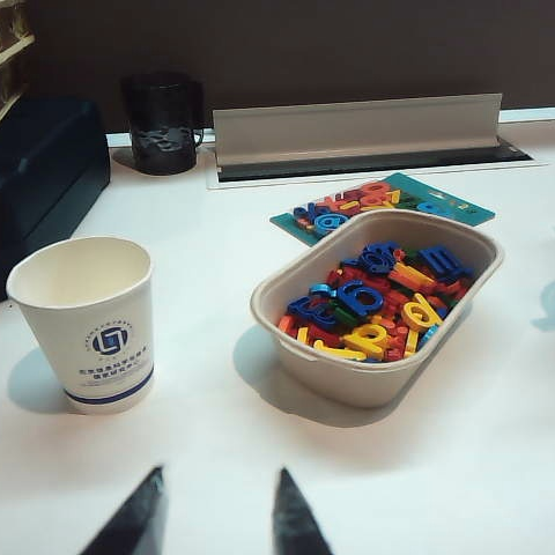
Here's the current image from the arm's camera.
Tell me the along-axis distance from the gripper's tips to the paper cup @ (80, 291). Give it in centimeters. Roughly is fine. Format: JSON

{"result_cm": 21}

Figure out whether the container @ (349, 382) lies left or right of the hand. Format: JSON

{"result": "right"}

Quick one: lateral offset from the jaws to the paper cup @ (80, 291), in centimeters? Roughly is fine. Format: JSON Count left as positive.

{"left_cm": 11}

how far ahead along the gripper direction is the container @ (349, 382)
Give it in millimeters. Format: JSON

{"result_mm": 157}

